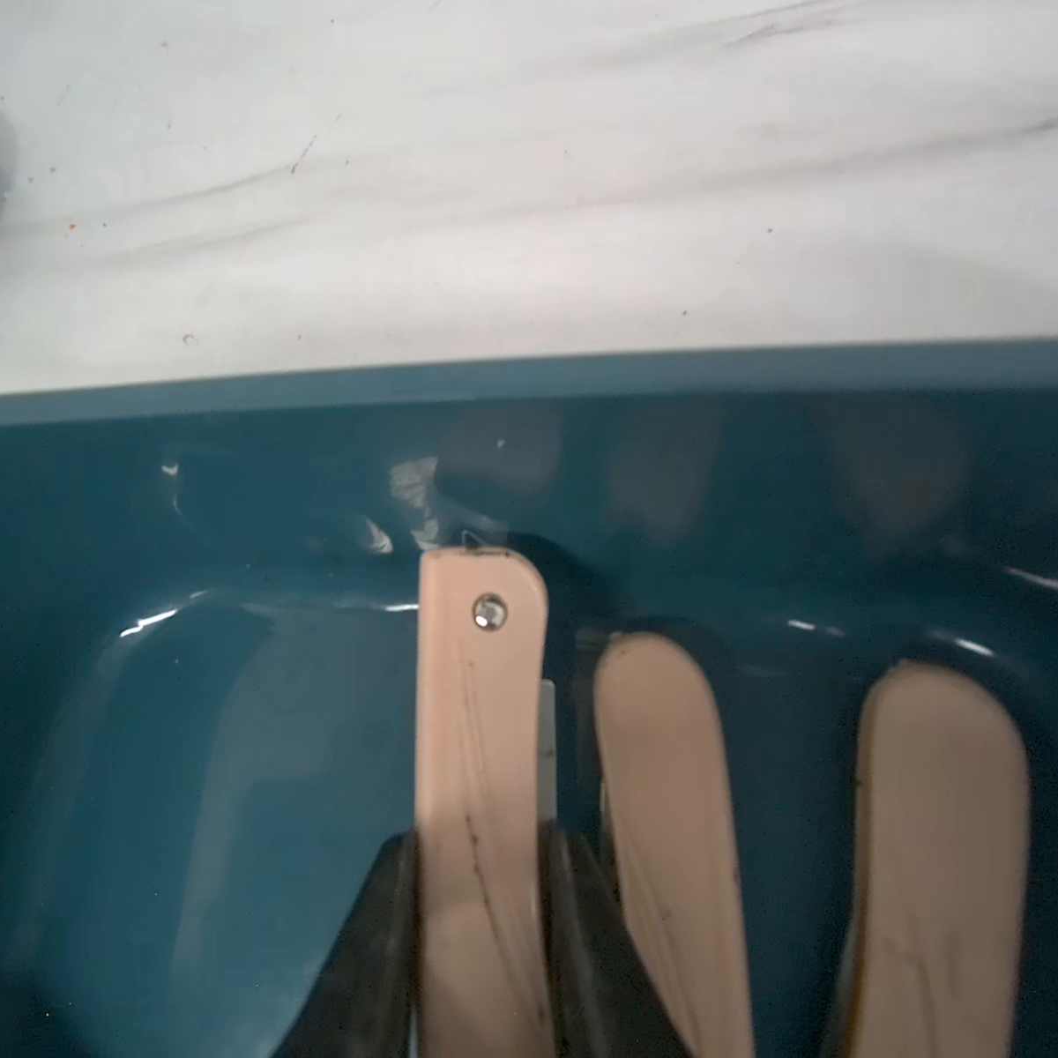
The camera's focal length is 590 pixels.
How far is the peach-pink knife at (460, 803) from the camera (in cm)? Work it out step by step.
Real span ~ 1.9 cm
Edges: (415, 804), (538, 802)
Apparent span = sqrt((538 - 415)**2 + (804 - 802)**2) = 123 px
Depth = focal length * real span / apparent span = 590 * 1.9 / 123 = 9.1 cm
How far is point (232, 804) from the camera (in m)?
0.128
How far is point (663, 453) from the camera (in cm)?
8.5
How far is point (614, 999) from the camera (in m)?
0.063
